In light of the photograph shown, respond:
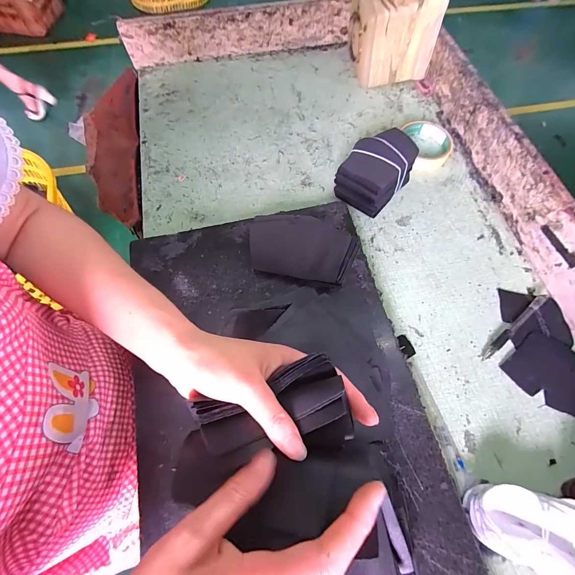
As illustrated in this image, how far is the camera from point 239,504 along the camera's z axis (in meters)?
0.179

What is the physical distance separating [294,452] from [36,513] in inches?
8.41

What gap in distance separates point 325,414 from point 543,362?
328mm

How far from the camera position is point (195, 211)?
0.459 m

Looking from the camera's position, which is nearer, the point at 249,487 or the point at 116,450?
the point at 249,487

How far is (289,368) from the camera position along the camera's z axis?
0.710ft

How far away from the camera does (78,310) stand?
0.887 feet

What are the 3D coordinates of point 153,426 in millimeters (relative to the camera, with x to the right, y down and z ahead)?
(-138, 144, 316)

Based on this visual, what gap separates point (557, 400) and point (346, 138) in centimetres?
47.4

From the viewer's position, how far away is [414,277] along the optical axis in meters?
0.415

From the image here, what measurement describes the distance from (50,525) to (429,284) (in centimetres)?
45.8

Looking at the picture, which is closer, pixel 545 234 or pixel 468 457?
pixel 468 457

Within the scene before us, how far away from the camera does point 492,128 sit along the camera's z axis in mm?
456

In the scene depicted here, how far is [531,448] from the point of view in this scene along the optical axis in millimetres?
330

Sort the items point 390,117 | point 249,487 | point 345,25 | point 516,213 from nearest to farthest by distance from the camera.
point 249,487 < point 516,213 < point 390,117 < point 345,25

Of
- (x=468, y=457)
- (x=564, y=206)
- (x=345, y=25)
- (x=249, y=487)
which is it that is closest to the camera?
(x=249, y=487)

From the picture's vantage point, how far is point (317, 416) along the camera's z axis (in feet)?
0.689

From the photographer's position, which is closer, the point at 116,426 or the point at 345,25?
the point at 116,426

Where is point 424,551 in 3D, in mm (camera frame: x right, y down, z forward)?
(124, 240, 272)

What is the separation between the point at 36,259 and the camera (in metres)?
0.268

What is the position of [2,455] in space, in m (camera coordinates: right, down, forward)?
(-0.171, 0.101, 0.185)

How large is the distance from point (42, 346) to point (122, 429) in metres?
0.147

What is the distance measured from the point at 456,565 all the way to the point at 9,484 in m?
0.356
